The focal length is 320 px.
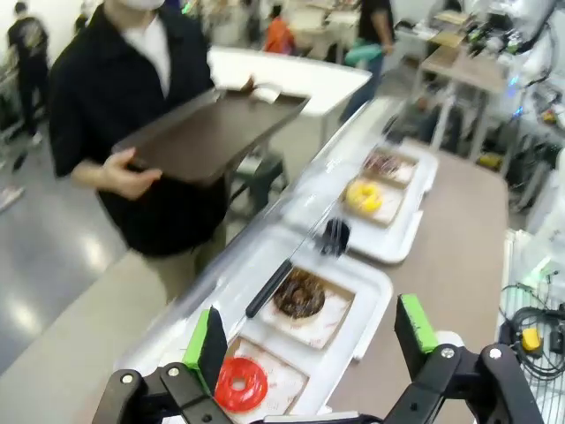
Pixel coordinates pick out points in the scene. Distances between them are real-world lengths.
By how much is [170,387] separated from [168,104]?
0.609m

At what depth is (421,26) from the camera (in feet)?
8.934

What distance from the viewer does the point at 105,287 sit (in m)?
1.615

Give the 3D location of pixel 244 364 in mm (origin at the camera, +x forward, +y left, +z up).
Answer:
(463, 57, -233)

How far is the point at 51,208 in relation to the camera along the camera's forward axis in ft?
6.914

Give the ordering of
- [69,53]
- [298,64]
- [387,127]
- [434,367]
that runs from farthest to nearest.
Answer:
1. [298,64]
2. [387,127]
3. [69,53]
4. [434,367]

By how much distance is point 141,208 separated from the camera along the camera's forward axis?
0.685 m

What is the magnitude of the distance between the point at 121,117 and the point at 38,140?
3445 mm

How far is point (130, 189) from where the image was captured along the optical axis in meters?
0.484

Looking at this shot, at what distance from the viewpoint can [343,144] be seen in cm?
69.5

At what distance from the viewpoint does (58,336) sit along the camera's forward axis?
1.357 meters

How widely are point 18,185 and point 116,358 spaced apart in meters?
2.253

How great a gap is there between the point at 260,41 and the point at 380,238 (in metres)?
4.584

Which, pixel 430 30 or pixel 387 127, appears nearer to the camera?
pixel 387 127

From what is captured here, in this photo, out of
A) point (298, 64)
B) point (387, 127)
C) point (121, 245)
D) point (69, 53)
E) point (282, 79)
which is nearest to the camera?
point (69, 53)

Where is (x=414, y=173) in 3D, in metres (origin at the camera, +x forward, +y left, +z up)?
(0.848, -0.376, 0.120)

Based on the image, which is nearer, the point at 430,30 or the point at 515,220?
the point at 515,220

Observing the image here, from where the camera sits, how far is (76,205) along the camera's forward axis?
2126 millimetres

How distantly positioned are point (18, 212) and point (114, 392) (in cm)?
298.1

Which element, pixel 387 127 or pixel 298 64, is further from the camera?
pixel 298 64

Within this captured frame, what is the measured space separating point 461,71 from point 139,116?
2.123 meters

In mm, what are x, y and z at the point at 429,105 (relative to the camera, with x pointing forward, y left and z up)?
(2176, -1135, 846)

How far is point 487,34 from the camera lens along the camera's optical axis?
0.574 metres
